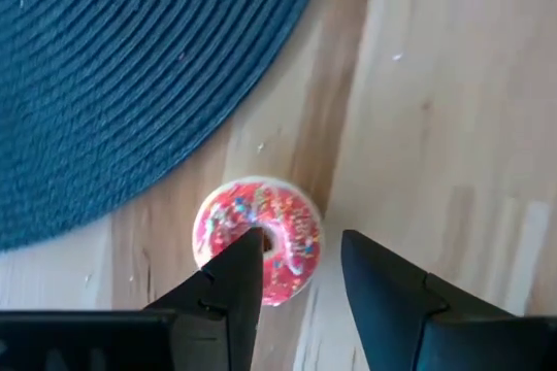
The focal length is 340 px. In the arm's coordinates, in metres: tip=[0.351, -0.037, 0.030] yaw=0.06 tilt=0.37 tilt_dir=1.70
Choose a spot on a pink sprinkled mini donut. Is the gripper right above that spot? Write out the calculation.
Pink sprinkled mini donut: at (295, 232)
Where the gripper would land: (308, 242)
Error right in the picture ≈ -0.005 m
Error up in the picture ≈ 0.004 m
Picture right, in the arm's axes = (cos(yaw), sin(yaw)) = (cos(0.06), sin(0.06)) = (0.998, 0.060)
Picture up, in the arm's axes = (-sin(yaw), cos(yaw)) = (-0.060, 0.998)
Move = error right × picture right + error up × picture up = -0.005 × (0.998, 0.060) + 0.004 × (-0.060, 0.998) = (-0.005, 0.004) m
New position = tip + move = (0.351, -0.037) + (-0.005, 0.004) = (0.346, -0.033) m
Length of the move = √((-0.005)² + 0.004²) = 0.006 m
Lined up (within 0.02 m)? 0.006 < 0.02, so yes
